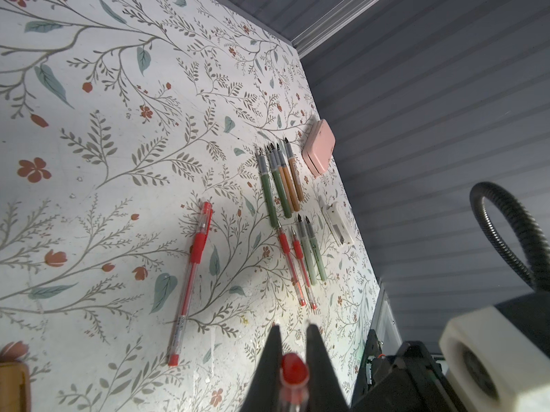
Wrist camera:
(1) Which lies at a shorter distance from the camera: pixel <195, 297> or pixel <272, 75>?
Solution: Pixel <195, 297>
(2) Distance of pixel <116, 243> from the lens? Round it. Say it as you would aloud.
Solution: Twenty centimetres
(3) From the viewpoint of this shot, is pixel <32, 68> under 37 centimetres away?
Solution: Yes
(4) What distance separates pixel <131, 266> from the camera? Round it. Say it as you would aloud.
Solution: Twenty centimetres
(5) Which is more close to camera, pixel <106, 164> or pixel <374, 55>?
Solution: Pixel <106, 164>
